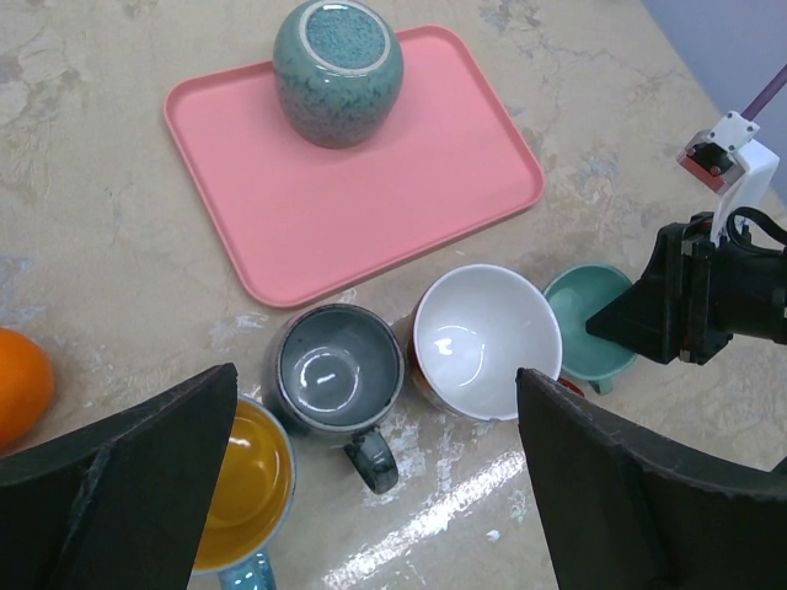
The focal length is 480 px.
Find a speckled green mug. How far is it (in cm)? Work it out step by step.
Location: (337, 54)
Opposite edges: (276, 74), (402, 74)
Apparent size = 402 - 276 = 126 px
Actual size ≈ 10.0 cm
Depth = focal length × actual size / apparent size = 480 × 10.0 / 126 = 38.1 cm
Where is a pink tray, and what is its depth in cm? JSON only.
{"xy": [310, 218], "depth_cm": 40.9}
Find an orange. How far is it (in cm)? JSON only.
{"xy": [26, 368], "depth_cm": 28.1}
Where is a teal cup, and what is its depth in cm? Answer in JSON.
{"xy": [585, 288], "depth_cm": 41.8}
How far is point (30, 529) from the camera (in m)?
0.06
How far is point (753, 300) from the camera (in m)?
0.30
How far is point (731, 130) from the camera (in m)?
0.29
